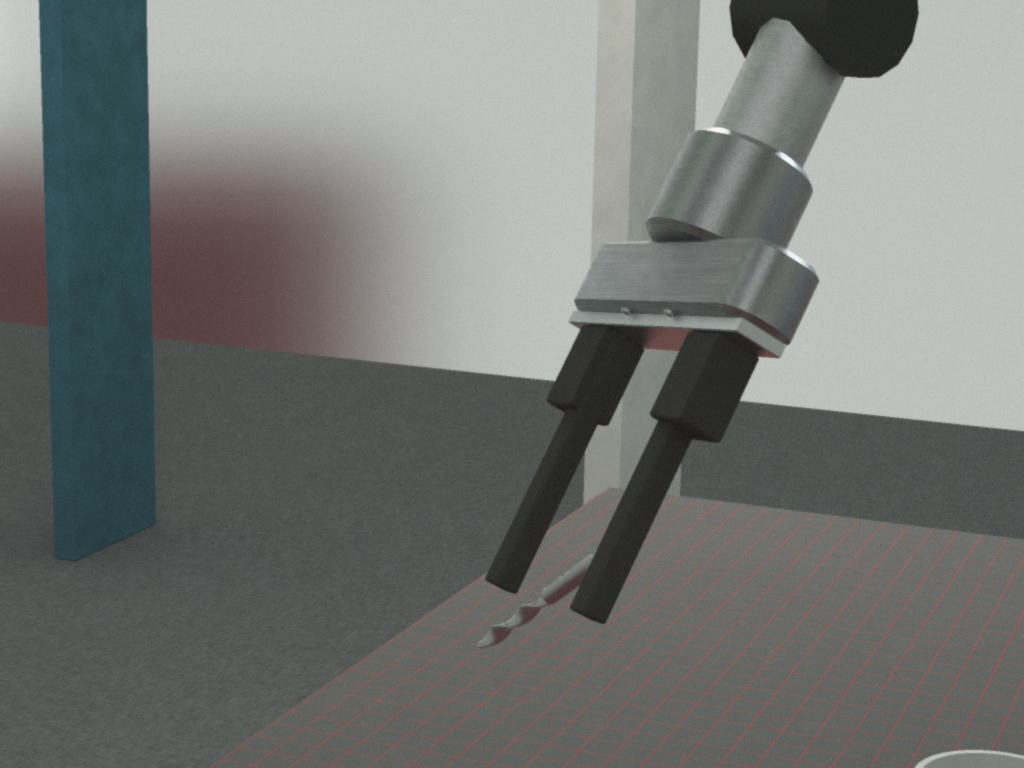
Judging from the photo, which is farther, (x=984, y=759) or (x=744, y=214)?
(x=984, y=759)

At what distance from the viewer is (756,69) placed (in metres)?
0.786

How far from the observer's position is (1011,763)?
0.820m

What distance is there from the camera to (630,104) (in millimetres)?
2408

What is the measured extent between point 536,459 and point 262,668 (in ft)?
5.246

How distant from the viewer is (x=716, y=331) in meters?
0.730

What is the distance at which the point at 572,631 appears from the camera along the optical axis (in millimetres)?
1197

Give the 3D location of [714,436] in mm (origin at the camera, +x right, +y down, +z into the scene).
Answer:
(75, 19, 729)

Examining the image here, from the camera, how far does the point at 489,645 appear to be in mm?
781

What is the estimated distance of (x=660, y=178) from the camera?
2.540 metres

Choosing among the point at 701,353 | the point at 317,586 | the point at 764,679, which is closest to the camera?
the point at 701,353

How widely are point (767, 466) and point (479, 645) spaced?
4.192m

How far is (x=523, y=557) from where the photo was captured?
31.25 inches

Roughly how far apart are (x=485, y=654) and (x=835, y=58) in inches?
19.53

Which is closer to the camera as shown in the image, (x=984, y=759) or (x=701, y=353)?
(x=701, y=353)

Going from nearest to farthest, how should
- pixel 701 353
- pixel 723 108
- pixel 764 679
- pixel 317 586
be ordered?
pixel 701 353 → pixel 723 108 → pixel 764 679 → pixel 317 586

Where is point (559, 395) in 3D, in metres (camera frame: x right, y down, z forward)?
(0.020, 0.005, 0.812)

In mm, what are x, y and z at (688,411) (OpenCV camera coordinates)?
(65, 10, 724)

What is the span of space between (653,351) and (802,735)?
1560mm

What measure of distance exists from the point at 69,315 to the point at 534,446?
4.975ft

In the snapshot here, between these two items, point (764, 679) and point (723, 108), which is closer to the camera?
point (723, 108)

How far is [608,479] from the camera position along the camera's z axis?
2513 mm

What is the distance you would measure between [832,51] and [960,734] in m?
0.436
